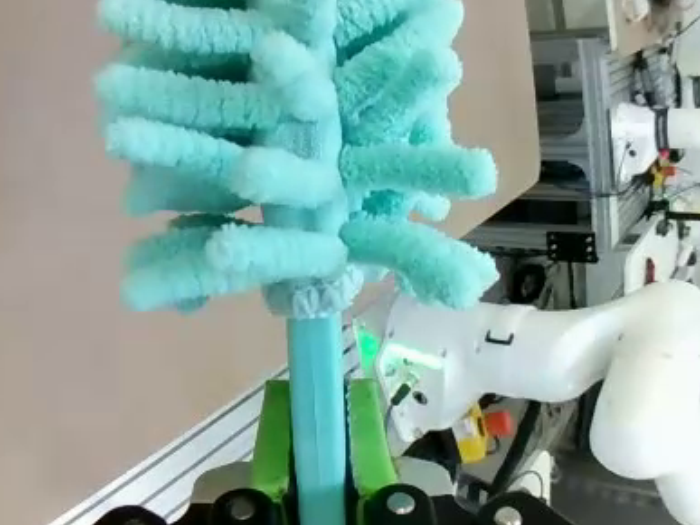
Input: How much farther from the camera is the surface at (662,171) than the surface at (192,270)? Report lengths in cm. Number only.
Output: 189.5
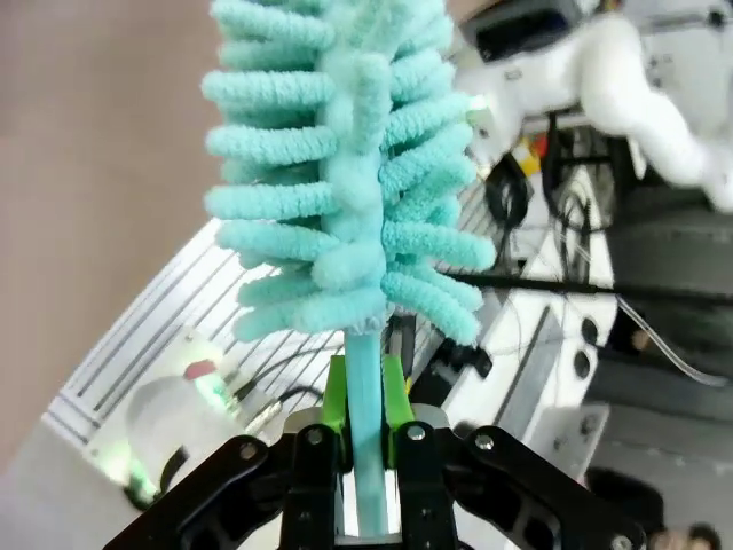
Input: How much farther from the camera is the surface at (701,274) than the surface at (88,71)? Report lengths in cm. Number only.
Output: 207.4
